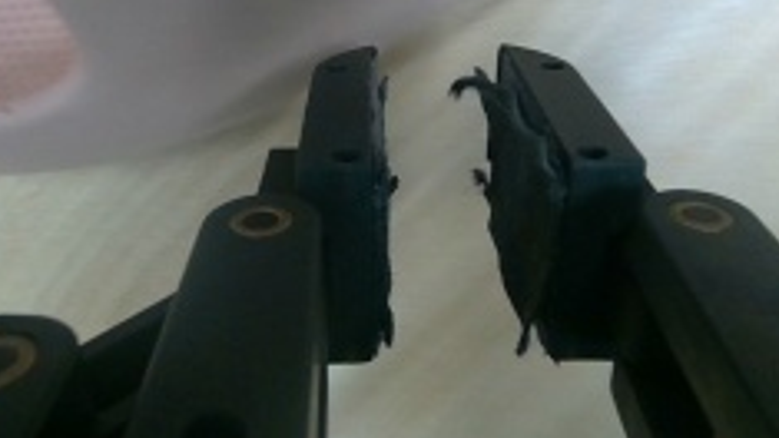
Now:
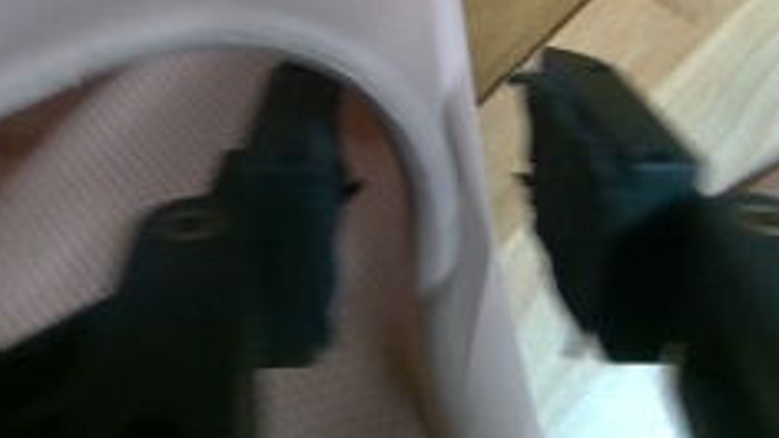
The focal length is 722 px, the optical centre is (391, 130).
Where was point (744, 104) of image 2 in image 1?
out of view
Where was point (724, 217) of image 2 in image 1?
on the gripper
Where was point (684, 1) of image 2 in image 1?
out of view
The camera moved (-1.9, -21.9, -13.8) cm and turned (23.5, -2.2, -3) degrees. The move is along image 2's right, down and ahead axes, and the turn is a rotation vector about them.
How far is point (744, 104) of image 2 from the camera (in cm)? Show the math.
Match in image 1: out of view, so can't triangulate
Estimated depth ≈ 34.2 cm
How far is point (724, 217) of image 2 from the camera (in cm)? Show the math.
Match in image 1: it moves with the camera, so can't triangulate
Estimated depth ≈ 7.8 cm
